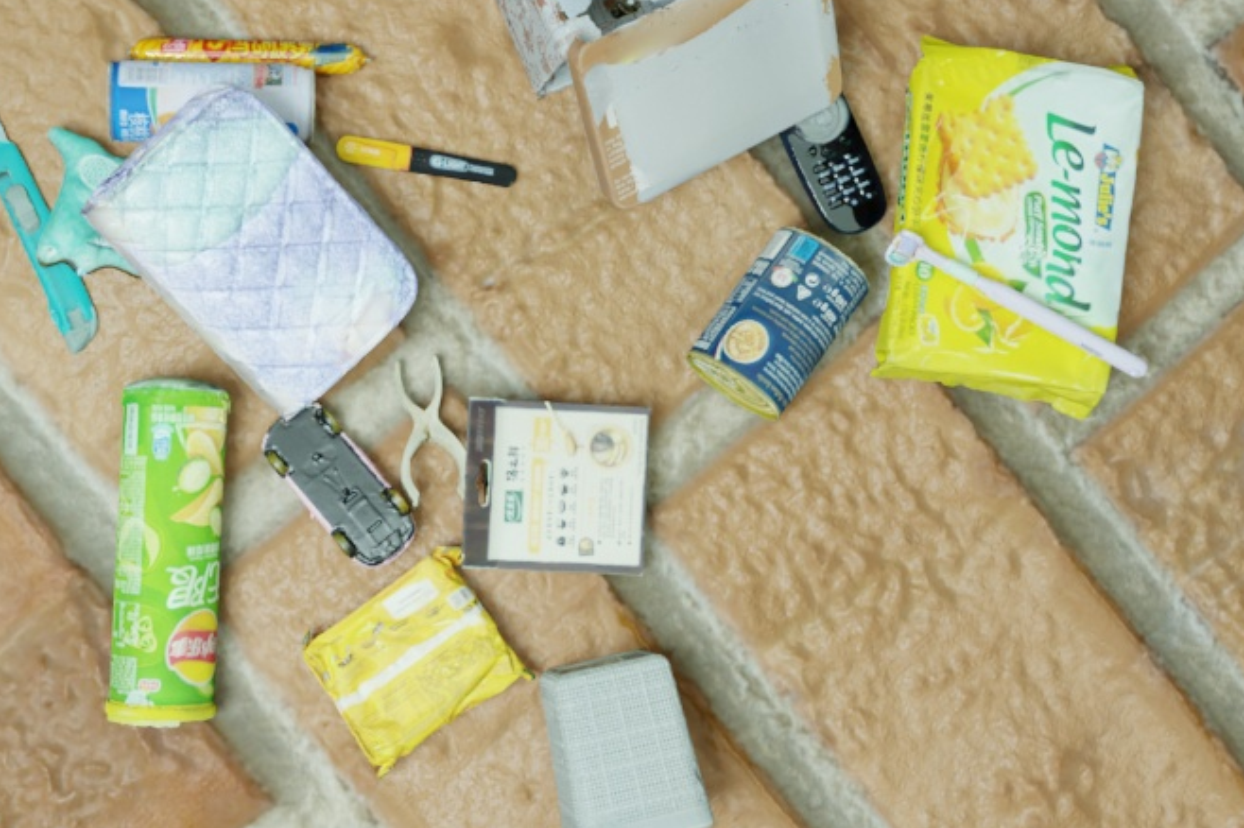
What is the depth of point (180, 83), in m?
1.115
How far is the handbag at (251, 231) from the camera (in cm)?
111.3
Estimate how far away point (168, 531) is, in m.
1.086
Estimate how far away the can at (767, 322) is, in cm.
116.0
